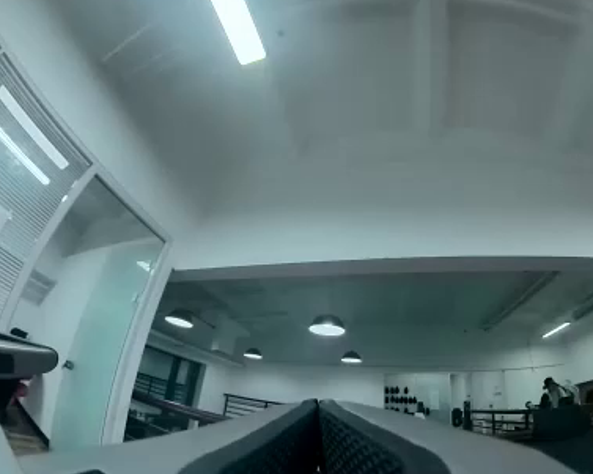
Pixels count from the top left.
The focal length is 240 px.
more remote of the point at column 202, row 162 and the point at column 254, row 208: the point at column 202, row 162
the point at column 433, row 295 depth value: 3.77 m
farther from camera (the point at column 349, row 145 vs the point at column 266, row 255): the point at column 349, row 145
